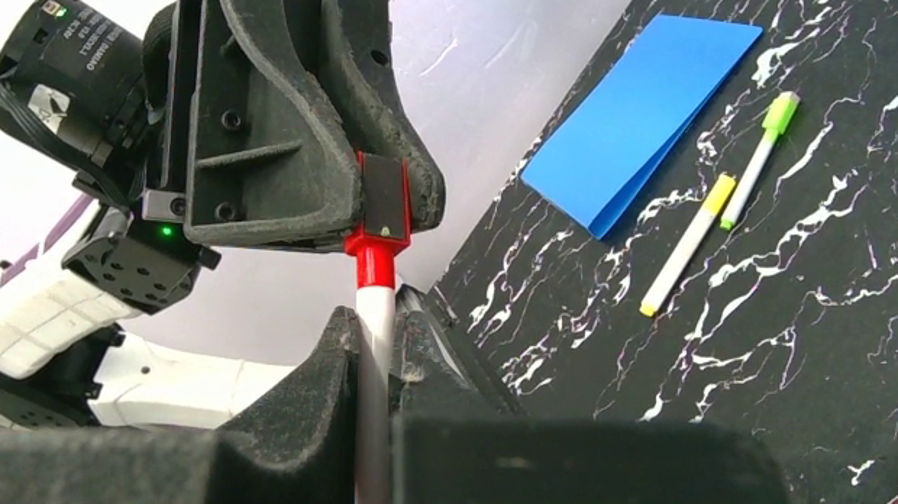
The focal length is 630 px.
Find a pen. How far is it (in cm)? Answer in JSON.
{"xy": [779, 113], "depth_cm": 46.2}
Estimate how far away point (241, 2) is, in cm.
18.9
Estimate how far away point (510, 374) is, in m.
0.590
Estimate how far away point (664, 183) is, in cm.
54.4
